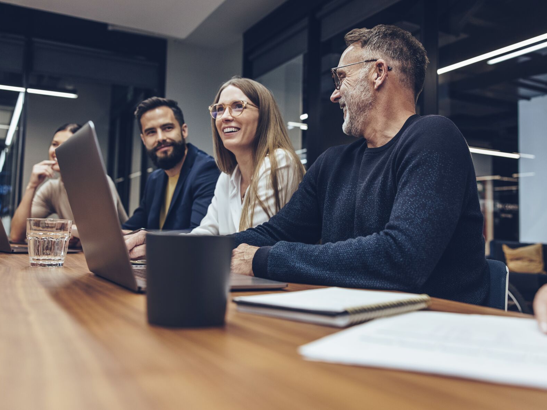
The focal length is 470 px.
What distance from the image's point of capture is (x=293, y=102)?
483cm

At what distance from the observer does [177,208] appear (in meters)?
2.60

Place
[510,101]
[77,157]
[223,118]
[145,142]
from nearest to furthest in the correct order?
[77,157] < [223,118] < [145,142] < [510,101]

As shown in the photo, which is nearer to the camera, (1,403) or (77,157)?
(1,403)

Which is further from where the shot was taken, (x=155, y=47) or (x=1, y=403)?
(x=155, y=47)

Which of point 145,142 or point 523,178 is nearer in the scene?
point 145,142

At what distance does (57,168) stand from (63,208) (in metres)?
0.41

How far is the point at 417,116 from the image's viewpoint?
54.2 inches

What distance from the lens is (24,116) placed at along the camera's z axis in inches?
196

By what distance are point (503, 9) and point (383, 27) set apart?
3107 millimetres

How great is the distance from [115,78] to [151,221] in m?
3.26

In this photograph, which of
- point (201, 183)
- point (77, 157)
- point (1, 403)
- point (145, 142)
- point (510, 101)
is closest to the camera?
point (1, 403)

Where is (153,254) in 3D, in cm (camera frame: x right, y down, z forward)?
(-12, 5, 49)

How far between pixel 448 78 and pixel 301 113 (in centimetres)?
140

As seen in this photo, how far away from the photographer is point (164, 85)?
569 cm

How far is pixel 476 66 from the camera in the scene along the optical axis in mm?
4668

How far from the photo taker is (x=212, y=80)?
6028 millimetres

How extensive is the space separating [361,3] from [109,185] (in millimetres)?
3682

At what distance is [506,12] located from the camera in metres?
3.99

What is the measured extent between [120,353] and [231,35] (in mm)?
5710

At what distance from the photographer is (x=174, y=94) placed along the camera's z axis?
5774 millimetres

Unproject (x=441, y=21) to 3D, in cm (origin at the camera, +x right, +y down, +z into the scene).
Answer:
(125, -137, 349)

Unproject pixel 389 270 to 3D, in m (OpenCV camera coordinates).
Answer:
(0.21, 0.12, 0.86)
